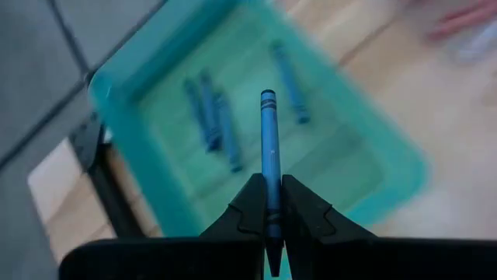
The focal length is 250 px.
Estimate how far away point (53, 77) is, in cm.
165.1
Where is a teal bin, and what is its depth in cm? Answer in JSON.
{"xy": [373, 140], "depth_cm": 22.2}
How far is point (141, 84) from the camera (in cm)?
28.9
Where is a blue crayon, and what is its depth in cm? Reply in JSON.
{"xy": [269, 155], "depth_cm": 10.6}
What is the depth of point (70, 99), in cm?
156.0
